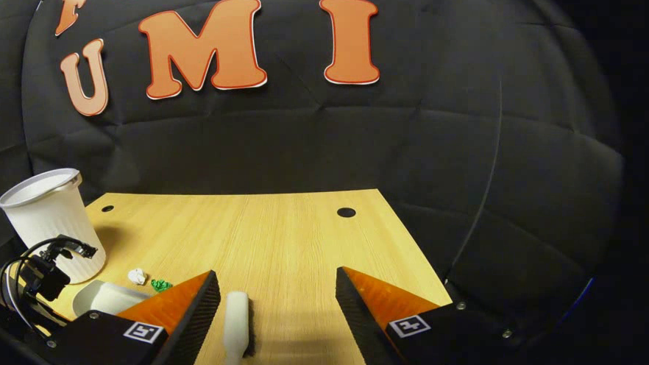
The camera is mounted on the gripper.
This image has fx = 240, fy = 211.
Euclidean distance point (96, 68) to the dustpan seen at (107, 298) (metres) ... 0.680
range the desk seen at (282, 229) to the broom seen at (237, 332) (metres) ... 0.306
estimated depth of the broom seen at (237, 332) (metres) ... 0.227
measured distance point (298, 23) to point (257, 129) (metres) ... 0.315
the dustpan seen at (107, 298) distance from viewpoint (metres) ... 0.229
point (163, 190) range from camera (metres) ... 0.604
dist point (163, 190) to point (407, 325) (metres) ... 0.749
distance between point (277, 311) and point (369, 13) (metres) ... 0.721
